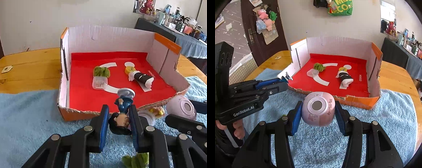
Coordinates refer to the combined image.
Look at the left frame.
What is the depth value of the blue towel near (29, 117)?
6.9 inches
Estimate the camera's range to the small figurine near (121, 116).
4.1 inches
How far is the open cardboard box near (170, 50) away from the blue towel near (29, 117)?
14.8 inches
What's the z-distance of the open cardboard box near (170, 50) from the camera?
9.8 inches
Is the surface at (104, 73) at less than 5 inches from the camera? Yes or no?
No
